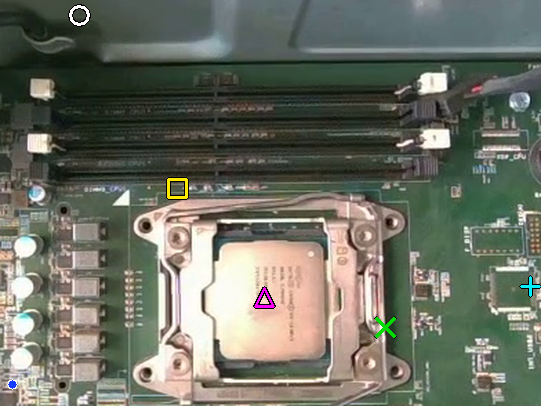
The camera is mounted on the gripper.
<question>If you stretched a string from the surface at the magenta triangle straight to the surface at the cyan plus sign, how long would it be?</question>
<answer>about 102 mm</answer>
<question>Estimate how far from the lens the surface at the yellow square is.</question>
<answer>about 209 mm</answer>
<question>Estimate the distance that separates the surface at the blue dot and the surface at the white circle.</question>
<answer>about 138 mm</answer>
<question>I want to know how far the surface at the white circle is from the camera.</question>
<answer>about 176 mm</answer>
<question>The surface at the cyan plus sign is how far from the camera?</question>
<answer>about 220 mm</answer>
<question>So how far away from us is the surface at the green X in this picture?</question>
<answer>about 213 mm</answer>
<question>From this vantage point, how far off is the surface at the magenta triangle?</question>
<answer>about 202 mm</answer>
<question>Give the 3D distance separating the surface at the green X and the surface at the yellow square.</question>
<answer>about 95 mm</answer>
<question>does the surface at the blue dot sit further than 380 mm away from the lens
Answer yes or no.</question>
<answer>no</answer>
